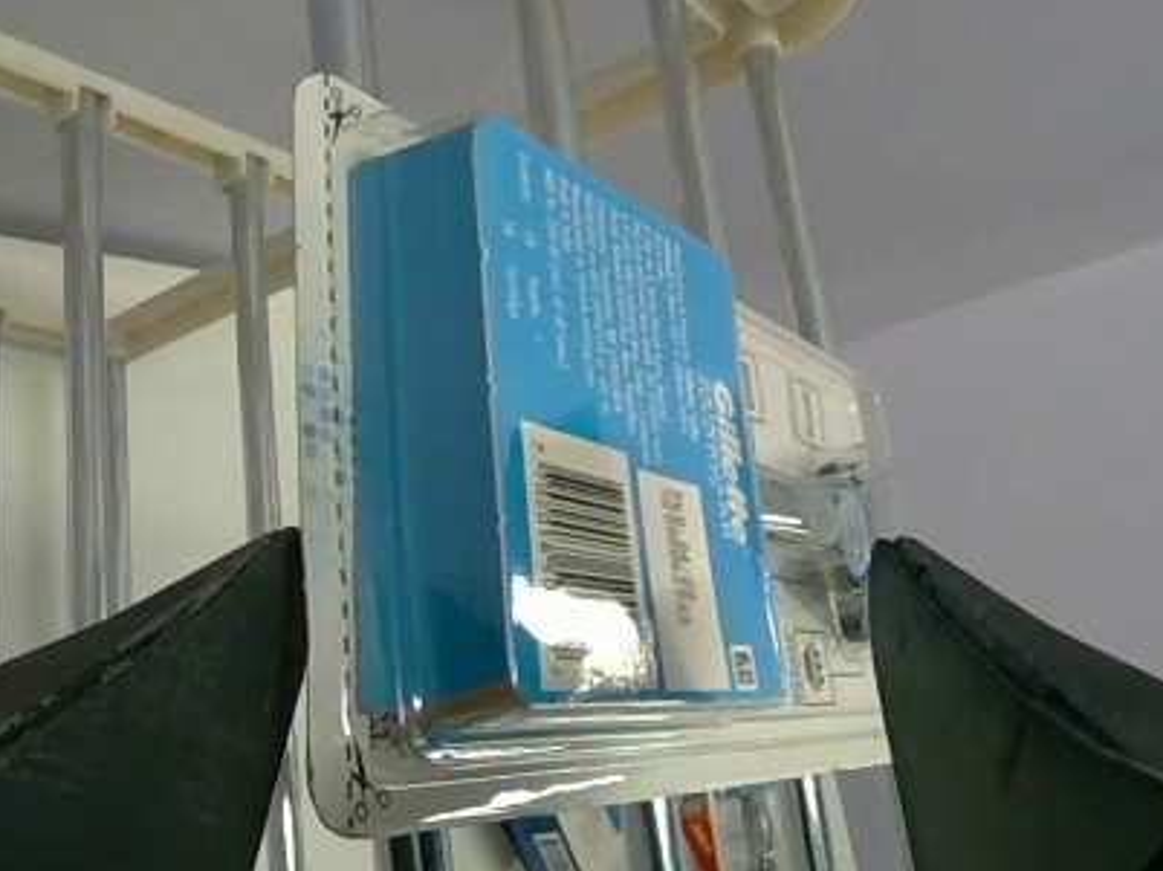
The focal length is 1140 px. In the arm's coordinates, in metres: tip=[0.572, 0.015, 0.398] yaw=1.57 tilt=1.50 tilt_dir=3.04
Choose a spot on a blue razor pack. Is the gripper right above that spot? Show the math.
Blue razor pack: at (559, 513)
Going straight down, the gripper lands at: (583, 558)
Offset right in the picture ≈ -0.006 m
Offset up in the picture ≈ 0.004 m
Picture right, in the arm's axes = (cos(yaw), sin(yaw)) = (cos(1.57), sin(1.57)) = (0.001, 1.000)
Picture up, in the arm's axes = (-sin(yaw), cos(yaw)) = (-1.000, 0.001)
Move = offset right × picture right + offset up × picture up = -0.006 × (0.001, 1.000) + 0.004 × (-1.000, 0.001) = (-0.004, -0.006) m
Goal = tip + move = (0.572, 0.015) + (-0.004, -0.006) = (0.568, 0.009) m
Length of the move = √((-0.004)² + (-0.006)²) = 0.007 m
Lined up (within 0.02 m)? 0.007 < 0.02, so yes
